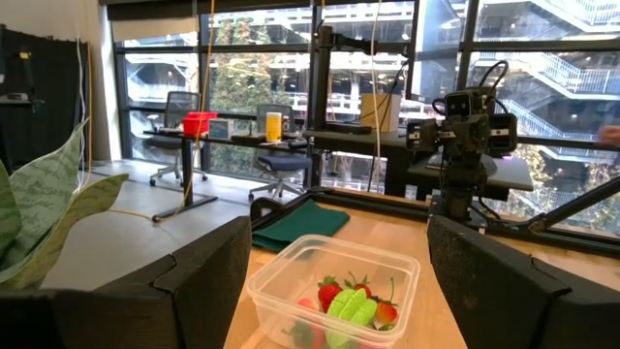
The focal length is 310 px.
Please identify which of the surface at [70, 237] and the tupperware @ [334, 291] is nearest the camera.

The tupperware @ [334, 291], by the look of it.

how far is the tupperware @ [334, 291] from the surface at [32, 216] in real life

1.0 ft or so.

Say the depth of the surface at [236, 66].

11.4 ft.

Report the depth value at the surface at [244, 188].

The camera is 11.3 ft from the surface at [244, 188].

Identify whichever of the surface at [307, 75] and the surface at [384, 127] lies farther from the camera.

That's the surface at [307, 75].

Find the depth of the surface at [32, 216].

Estimated at 0.7 ft.

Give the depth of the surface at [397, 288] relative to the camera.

1.4 ft from the camera.

